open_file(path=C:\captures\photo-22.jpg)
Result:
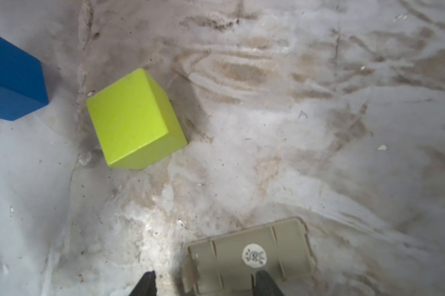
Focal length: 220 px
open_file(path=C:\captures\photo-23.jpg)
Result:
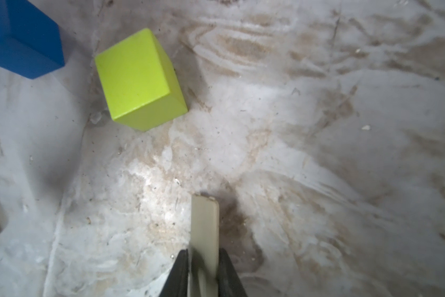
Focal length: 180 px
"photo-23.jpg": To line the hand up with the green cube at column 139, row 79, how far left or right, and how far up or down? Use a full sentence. The gripper is lined up with the green cube at column 139, row 79 once it moves 1.0 in left and 3.2 in up.
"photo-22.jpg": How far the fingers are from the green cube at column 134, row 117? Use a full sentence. The distance from the fingertips to the green cube at column 134, row 117 is 2.8 in.
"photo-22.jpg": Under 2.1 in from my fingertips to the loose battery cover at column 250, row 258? yes
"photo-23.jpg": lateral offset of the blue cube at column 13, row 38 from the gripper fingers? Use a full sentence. Compared with the fingertips, the blue cube at column 13, row 38 sits off to the side by 3.8 in left.
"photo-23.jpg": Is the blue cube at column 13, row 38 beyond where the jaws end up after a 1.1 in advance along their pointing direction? yes
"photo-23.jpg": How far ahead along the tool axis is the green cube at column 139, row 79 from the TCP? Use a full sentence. The along-axis distance from the fingertips to the green cube at column 139, row 79 works out to 0.9 in.
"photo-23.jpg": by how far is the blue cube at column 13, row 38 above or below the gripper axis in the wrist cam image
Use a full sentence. To line the gripper up with the blue cube at column 13, row 38 in its own frame, it must move 3.8 in up.
